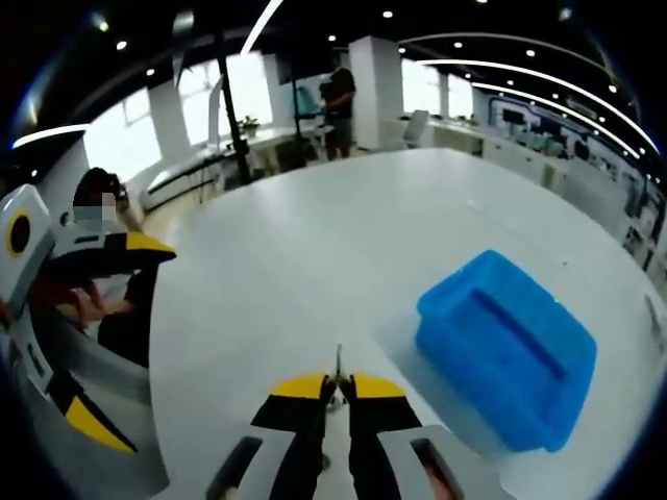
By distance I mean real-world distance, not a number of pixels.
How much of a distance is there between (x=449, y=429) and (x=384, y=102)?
4.085 metres

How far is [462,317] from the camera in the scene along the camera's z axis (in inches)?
7.66

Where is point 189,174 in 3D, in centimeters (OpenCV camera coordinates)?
(-42.7, -26.5, 49.7)

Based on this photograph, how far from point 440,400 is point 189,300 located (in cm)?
30.4

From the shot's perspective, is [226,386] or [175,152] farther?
[175,152]

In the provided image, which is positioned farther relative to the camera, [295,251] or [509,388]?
[295,251]

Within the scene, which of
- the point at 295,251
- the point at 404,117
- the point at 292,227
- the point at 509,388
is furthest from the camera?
the point at 404,117

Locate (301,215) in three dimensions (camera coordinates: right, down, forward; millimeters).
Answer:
(-63, -91, 387)

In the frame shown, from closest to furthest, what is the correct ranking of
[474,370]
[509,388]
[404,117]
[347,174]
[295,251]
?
[509,388], [474,370], [295,251], [347,174], [404,117]

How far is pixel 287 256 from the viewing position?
0.971 ft

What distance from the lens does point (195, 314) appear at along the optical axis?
22.7cm

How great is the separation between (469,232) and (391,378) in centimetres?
27.0

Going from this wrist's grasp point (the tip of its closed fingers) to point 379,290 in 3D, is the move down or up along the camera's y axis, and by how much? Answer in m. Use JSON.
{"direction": "up", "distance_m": 0.035}

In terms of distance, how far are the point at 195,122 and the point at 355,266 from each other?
13.599ft

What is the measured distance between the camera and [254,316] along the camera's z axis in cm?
22.2

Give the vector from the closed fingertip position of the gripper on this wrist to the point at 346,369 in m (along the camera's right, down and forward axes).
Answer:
(0.004, 0.026, 0.048)

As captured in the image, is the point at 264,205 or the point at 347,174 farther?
the point at 347,174

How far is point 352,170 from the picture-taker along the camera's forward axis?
0.572 metres

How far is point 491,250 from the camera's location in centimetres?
19.0

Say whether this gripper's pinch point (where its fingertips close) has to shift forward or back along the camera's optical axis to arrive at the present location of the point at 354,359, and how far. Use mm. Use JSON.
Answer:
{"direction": "forward", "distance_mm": 54}

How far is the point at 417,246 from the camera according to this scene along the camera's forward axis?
292mm

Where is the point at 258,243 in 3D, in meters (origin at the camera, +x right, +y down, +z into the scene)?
(-0.121, -0.035, 0.330)

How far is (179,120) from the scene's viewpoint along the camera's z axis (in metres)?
2.407

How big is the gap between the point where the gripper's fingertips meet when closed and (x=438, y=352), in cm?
8.5

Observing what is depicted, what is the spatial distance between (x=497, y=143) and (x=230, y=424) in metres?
2.768

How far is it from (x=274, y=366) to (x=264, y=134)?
2.633 m

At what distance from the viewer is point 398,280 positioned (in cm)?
24.7
